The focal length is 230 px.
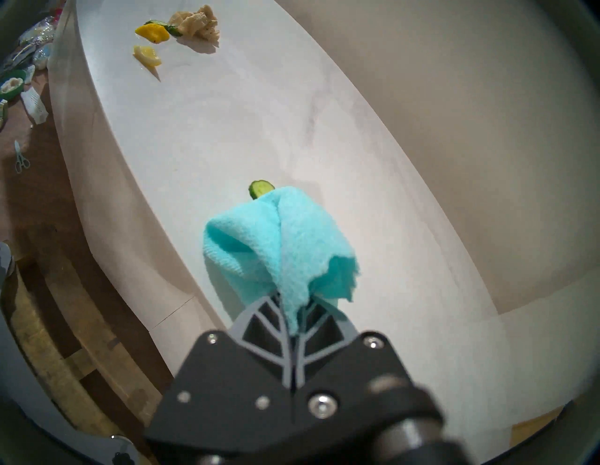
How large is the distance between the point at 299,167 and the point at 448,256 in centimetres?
49.3

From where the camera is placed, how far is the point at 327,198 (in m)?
0.270

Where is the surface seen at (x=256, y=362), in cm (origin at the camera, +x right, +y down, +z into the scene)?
(-1.1, 3.8, 6.2)

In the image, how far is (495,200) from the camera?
2.674 ft

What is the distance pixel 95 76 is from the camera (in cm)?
13.7

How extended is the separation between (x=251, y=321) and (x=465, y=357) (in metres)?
0.449

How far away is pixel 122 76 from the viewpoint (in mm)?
155

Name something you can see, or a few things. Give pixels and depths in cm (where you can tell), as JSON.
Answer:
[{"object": "cucumber slice", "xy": [260, 188]}, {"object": "cloth", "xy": [276, 240], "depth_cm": 11.1}]

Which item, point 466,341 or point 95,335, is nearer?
point 466,341

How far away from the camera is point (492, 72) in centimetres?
63.9

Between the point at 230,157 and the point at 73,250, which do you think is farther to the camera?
the point at 73,250

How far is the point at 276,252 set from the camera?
106 mm

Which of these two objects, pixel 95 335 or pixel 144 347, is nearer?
pixel 95 335

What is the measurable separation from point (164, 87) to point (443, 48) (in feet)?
3.293

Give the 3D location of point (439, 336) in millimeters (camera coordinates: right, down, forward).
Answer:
(210, 156, 306)

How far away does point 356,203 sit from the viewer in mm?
319

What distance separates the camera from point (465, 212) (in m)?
0.896

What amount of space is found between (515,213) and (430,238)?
2.190 feet
